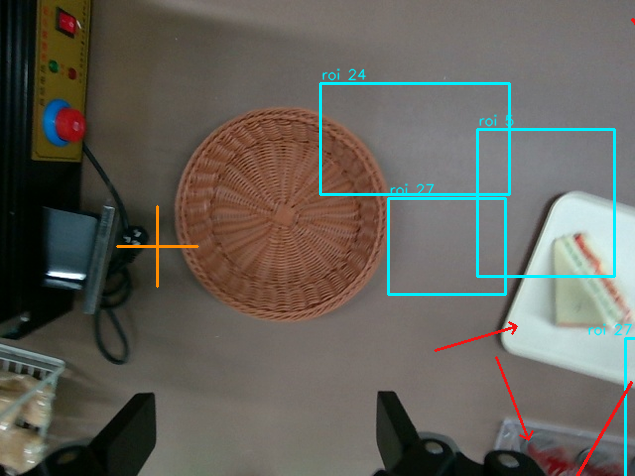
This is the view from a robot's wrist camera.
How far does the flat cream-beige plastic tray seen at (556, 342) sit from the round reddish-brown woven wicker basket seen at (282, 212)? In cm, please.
48.2 cm.
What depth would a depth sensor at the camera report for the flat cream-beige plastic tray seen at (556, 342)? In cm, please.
61.3 cm.
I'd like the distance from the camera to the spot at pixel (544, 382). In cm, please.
62.9 cm.
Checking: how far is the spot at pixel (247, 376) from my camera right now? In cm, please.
62.5 cm.
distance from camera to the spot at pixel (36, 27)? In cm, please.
42.0 cm.
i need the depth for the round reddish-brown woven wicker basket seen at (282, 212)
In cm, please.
55.6 cm.
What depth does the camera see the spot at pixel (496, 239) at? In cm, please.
58.6 cm.
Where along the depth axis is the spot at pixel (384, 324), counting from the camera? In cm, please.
61.0 cm.
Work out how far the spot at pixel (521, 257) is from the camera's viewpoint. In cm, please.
59.1 cm.
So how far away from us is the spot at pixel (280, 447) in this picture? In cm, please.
64.9 cm.
